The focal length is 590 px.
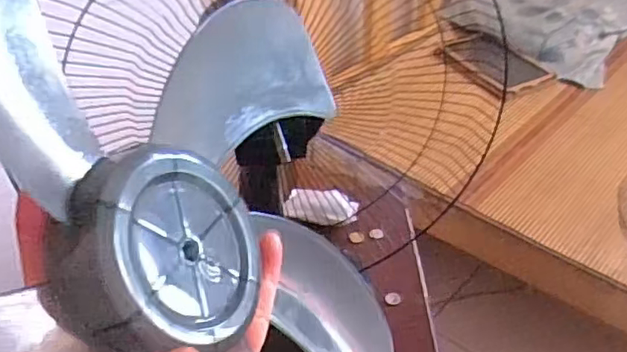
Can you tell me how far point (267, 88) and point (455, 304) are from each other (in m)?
1.084

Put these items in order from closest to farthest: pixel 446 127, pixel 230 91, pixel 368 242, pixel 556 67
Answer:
pixel 230 91 → pixel 446 127 → pixel 368 242 → pixel 556 67

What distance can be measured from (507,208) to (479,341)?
40.3cm

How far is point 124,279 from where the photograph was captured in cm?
20.3

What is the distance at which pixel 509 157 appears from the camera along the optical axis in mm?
1128

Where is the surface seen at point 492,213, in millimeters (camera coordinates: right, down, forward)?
(307, 65, 989)

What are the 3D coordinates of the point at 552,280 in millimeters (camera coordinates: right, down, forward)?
(449, 196, 1059)

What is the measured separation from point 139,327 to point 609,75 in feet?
4.451

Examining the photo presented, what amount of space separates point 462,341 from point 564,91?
59.4cm

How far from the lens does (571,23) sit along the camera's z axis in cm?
136.6

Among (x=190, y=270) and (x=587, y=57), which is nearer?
(x=190, y=270)

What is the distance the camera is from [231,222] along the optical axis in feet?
0.835

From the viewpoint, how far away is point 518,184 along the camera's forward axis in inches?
42.11

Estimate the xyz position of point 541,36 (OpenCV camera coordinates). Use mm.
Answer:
(525, -315, 1361)

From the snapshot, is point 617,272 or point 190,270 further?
point 617,272

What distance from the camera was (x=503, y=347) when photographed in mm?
1229

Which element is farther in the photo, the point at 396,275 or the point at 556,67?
the point at 556,67

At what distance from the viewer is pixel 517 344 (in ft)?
3.974

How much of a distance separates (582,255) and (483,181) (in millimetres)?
223

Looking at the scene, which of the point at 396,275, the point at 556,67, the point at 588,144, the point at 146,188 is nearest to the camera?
the point at 146,188

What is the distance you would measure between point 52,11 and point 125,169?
26.7 cm

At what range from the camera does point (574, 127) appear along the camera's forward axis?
1.177m

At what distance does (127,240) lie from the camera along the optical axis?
207 mm
